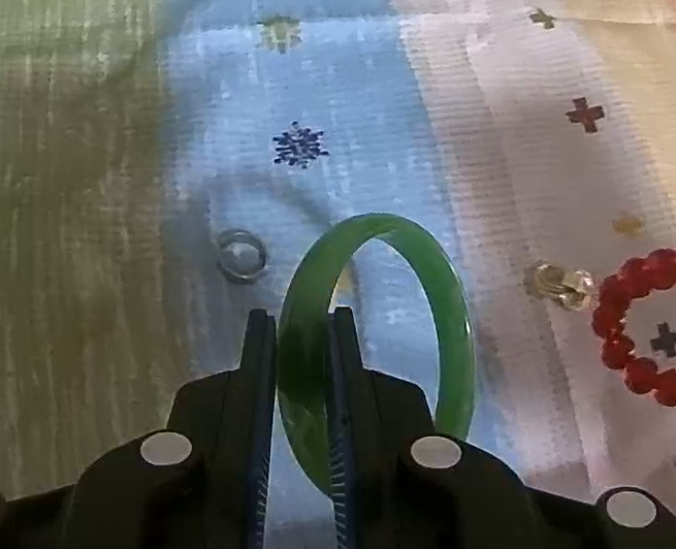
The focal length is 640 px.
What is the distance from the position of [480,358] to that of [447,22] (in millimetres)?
166

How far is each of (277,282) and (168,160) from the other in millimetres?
68

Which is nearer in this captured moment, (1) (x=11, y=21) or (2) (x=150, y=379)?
(2) (x=150, y=379)

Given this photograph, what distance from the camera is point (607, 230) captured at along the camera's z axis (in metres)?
0.272

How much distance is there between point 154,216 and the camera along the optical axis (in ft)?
0.795

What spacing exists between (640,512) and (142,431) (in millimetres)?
179

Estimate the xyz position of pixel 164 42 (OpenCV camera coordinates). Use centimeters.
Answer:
(-7.9, -10.5, 26.9)

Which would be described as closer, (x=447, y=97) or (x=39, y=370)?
(x=39, y=370)

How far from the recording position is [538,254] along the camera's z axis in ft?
0.863

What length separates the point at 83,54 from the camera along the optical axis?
0.855 feet

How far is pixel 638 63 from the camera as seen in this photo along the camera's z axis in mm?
310

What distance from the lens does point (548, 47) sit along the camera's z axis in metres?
0.301

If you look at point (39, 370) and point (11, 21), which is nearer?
point (39, 370)

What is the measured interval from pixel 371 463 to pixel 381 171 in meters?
0.195

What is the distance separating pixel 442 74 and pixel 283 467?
188 millimetres

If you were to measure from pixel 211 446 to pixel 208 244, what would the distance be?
6.50 inches

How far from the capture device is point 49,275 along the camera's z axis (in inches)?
8.86

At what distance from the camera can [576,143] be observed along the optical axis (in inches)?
11.21

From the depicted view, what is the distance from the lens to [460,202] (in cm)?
26.6

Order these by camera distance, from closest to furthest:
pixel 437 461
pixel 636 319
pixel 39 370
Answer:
pixel 437 461
pixel 39 370
pixel 636 319

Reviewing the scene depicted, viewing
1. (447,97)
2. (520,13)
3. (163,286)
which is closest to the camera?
(163,286)

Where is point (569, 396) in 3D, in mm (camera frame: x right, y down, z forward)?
(94, 52, 245)

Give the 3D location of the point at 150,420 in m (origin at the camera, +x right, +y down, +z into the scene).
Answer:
(-0.065, 0.053, 0.214)
